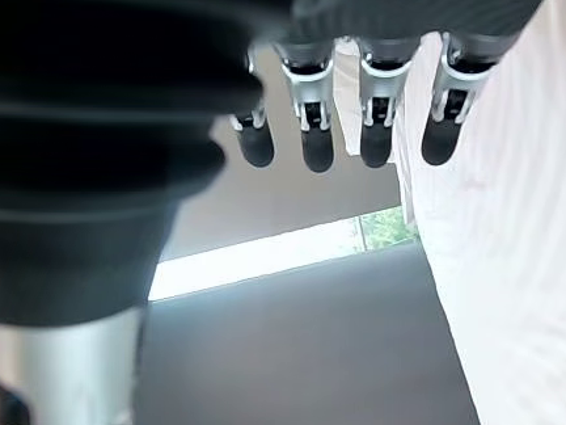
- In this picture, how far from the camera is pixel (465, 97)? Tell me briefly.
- Somewhere near 147 millimeters.
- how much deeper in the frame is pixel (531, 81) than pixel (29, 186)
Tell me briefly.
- Just about 336 millimeters.
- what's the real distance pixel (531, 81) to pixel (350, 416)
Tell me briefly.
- About 1713 millimeters, straight-line.
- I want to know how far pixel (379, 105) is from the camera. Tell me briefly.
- I'd say 169 millimeters.
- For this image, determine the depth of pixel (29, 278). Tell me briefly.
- Depth: 75 millimeters.
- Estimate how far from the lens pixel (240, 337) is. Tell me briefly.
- About 2160 millimeters from the camera.
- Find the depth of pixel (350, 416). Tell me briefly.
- Estimated at 1772 millimeters.
